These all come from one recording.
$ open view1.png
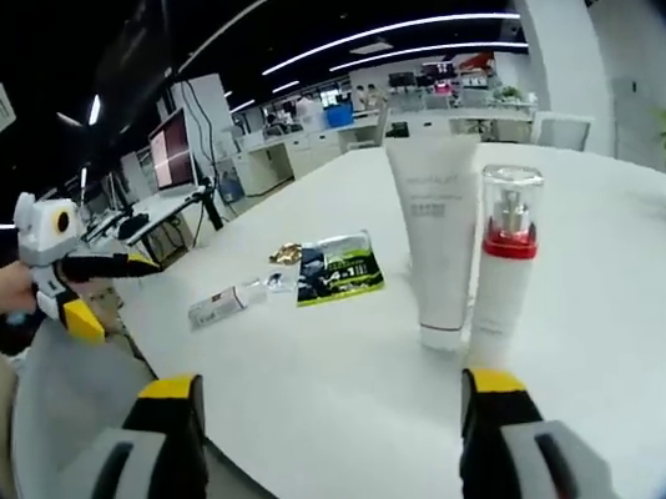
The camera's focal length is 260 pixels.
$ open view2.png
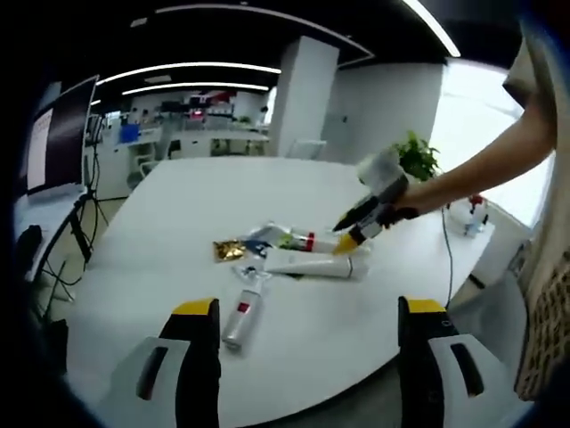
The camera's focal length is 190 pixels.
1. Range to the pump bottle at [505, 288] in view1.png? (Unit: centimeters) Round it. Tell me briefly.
Roughly 14cm.
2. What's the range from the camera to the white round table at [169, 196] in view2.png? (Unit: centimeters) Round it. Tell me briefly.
Maybe 49cm.
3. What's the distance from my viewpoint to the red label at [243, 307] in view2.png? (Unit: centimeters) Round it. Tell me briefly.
The camera is 22cm from the red label at [243, 307] in view2.png.
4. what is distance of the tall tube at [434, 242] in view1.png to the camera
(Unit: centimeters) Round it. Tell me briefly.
It's roughly 17cm from the lens.
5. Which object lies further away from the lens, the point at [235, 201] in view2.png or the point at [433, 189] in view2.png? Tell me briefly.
The point at [235, 201] in view2.png, it's more distant.
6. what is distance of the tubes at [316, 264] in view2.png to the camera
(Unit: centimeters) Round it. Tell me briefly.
About 33cm.
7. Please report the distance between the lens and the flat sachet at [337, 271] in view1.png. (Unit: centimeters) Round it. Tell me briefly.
38cm, roughly.
